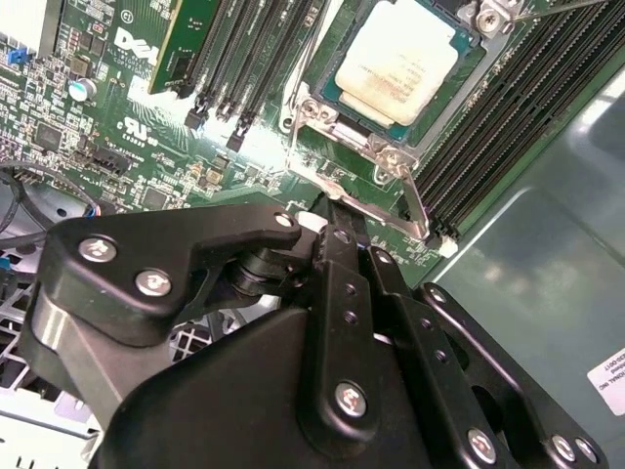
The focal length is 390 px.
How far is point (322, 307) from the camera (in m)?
0.08
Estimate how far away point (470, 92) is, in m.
0.18
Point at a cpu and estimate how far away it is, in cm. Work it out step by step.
Pixel: (399, 57)
Edge pixels: (356, 35), (438, 89)
Apparent span = √((438 - 356)² + (89 - 35)²) = 98 px
Physical span ≈ 4.3 cm
Distance = focal length · physical span / apparent span = 390 · 4.3 / 98 = 17.1 cm
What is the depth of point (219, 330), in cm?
19.5
